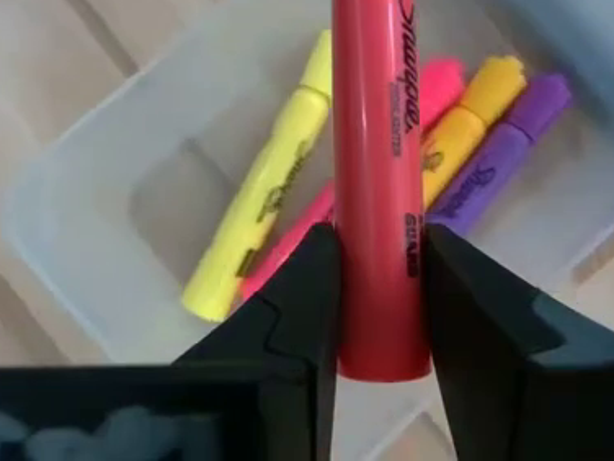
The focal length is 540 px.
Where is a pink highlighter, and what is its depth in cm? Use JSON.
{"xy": [444, 71], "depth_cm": 20.7}
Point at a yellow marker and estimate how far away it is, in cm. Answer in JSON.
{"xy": [498, 82], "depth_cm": 20.7}
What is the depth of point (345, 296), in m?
0.094
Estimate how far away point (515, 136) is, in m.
0.207
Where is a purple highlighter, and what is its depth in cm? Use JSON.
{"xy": [502, 152], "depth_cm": 20.7}
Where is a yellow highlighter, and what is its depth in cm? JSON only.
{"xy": [245, 226], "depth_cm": 20.6}
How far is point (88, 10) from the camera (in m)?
0.225
